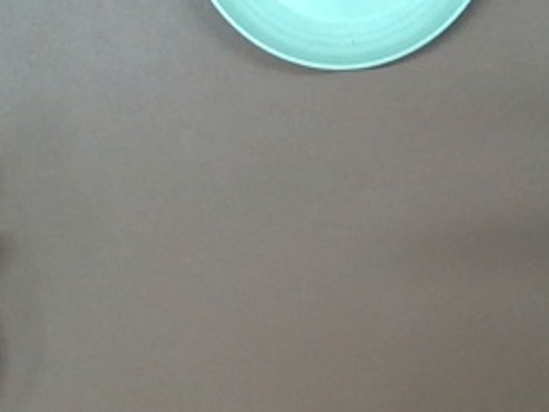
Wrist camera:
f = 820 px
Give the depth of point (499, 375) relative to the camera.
0.587 m
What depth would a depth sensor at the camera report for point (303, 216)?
0.574 m
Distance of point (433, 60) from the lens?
0.547 m
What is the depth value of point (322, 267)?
0.580 m
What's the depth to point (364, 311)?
0.584 m
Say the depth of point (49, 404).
0.616 m
